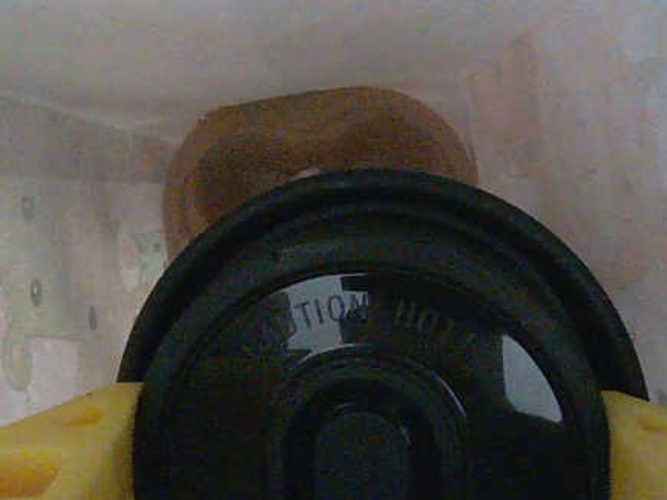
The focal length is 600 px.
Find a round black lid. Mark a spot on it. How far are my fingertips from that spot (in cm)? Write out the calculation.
Where the fingertips would meet: pixel (373, 424), depth ≈ 9.4 cm
Round black lid: pixel (376, 358), depth ≈ 7.5 cm
Forward = object depth − fingertip depth = 7.5 − 9.4 = -1.9 cm
Right of the fingertips ≈ 0.0 cm
Down from the fingertips ≈ -1.5 cm
Straight-line distance = √(forward² + right² + down²) = √((-1.9)² + 0.0² + (-1.5)²) = 2.4 cm
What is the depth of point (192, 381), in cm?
7.6
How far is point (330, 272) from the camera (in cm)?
7.6
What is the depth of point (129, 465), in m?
0.083
